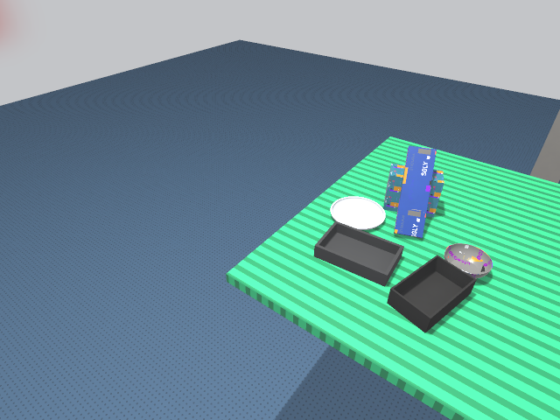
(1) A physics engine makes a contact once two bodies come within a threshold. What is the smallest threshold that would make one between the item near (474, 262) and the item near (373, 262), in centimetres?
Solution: 9
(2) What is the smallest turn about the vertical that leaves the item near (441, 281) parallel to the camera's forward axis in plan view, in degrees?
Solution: 52
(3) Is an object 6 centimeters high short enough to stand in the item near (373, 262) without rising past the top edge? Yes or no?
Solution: No
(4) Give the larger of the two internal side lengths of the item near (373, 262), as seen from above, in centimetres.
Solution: 16
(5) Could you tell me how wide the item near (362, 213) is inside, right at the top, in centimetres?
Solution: 14
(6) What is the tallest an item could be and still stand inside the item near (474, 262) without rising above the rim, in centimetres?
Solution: 3
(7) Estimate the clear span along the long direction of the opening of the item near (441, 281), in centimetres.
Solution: 15
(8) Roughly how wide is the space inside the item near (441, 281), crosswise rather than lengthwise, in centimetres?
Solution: 9
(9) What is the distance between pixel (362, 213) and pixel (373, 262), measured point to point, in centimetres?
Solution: 20
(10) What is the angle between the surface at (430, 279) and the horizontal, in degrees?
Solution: 1
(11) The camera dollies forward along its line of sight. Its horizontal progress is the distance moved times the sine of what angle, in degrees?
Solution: 54
